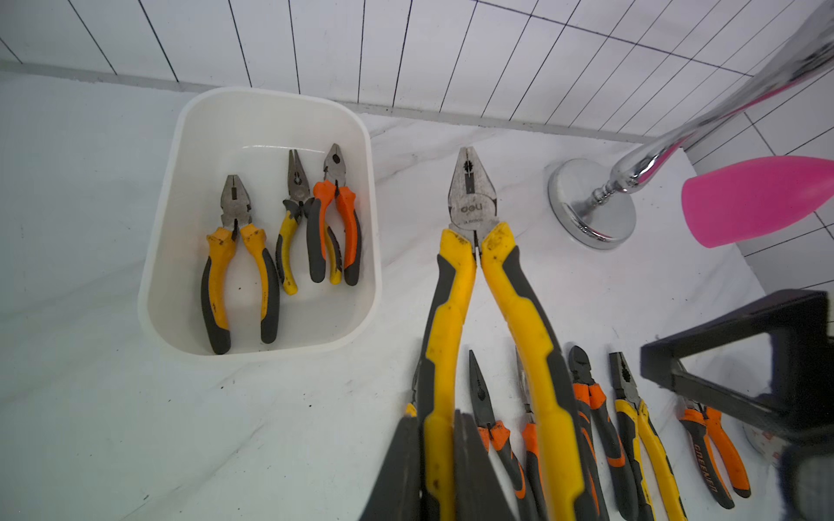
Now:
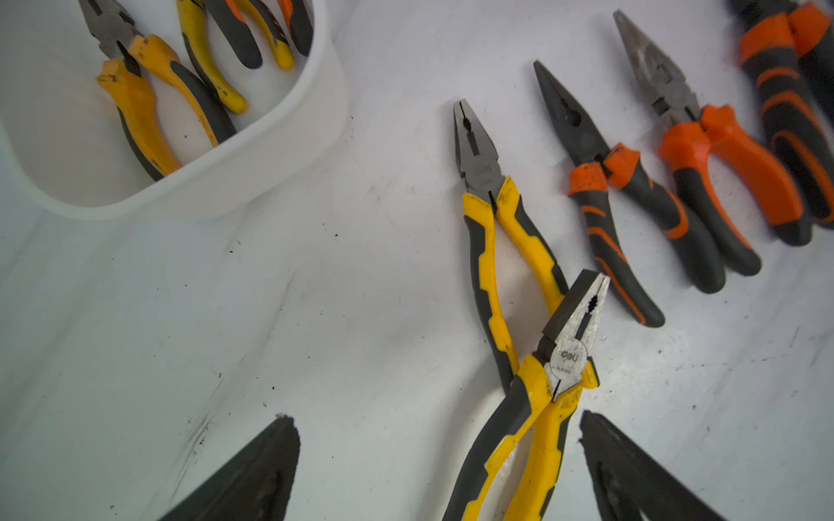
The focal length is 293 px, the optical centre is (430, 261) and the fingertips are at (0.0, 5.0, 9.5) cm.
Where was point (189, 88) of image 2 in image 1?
[268, 273]
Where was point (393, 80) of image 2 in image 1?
[393, 317]
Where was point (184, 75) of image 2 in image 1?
[267, 260]
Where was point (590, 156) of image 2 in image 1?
[484, 422]
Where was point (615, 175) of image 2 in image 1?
[495, 441]
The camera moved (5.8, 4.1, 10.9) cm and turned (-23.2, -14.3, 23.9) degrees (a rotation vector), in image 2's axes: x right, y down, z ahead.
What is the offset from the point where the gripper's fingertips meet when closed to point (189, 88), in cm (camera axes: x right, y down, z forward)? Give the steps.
Same point in image 1: (268, 273)
Lens distortion: small
Without the rotation = (268, 273) rotated by (23.2, 14.3, -23.9) degrees = (343, 205)
Disparity in x = 343 - 189 = 154 px
Pixels from centre = 343 - 430 = -87 px
Depth = (focal length * move right - pixels from centre * move ahead) / disparity = (293 * 5.8 - (-87) * 10.9) / 154 = (1699.4 - (-948.3)) / 154 = 2647.7 / 154 = 17.2 cm
Right of the camera ≈ -14.2 cm
Down from the camera ≈ -9.5 cm
From the fingertips = (right, down, depth) - fingertips = (-14.2, -9.5, 17.2) - (0.0, 5.0, 9.5) = (-14.2, -14.5, 7.7) cm
Is that point where the fingertips would close? no
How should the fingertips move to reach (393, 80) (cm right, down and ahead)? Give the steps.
Same point in image 1: (393, 317)
Lens distortion: small, but non-square pixels can throw off triangulation
Depth ≈ 19.0 cm
Right of the camera ≈ -2.4 cm
Down from the camera ≈ -11.0 cm
From the fingertips = (right, down, depth) - fingertips = (-2.4, -11.0, 19.0) - (0.0, 5.0, 9.5) = (-2.4, -16.0, 9.5) cm
Is that point where the fingertips would close? no
